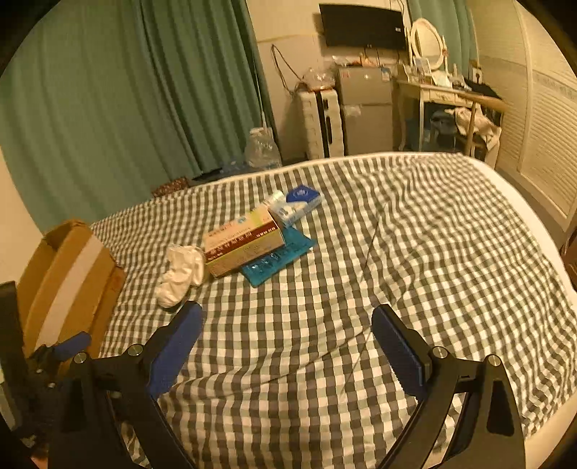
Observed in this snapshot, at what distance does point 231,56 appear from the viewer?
4.318ft

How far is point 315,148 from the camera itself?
1.512 m

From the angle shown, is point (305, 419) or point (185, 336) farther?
point (305, 419)

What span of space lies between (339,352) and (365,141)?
5.348 feet

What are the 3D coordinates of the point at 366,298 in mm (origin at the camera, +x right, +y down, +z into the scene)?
(86, 62, 227)

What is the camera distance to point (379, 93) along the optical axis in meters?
1.225

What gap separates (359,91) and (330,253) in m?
1.470

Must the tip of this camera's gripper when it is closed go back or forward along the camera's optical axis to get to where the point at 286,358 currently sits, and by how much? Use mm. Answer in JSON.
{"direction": "forward", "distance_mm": 69}

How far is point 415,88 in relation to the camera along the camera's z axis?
114.2cm

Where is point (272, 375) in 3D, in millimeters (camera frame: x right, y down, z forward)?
(-15, 129, 188)

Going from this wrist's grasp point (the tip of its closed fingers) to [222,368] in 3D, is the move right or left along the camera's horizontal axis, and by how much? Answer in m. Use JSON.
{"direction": "left", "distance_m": 0.071}

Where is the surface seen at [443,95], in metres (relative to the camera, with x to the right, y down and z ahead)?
(1.149, -1.084, 1.077)

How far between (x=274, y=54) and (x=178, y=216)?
5.601 feet

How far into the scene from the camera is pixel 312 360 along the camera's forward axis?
192 mm

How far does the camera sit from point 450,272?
220mm

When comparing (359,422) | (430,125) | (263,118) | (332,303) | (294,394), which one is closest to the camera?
(359,422)

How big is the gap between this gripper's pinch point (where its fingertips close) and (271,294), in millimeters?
129

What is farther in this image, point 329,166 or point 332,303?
point 329,166

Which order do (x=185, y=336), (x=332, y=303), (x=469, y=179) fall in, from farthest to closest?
(x=469, y=179) → (x=332, y=303) → (x=185, y=336)

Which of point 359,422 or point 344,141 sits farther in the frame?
point 344,141

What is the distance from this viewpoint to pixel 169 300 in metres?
0.261

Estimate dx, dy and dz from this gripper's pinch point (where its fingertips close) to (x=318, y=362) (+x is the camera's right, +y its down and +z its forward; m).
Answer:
(0.028, 0.079, 0.061)

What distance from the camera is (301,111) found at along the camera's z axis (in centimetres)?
138.1

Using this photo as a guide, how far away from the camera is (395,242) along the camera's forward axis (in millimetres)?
268

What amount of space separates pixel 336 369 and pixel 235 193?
0.344m

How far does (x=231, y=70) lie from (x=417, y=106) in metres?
1.530

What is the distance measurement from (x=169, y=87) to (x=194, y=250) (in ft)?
6.547
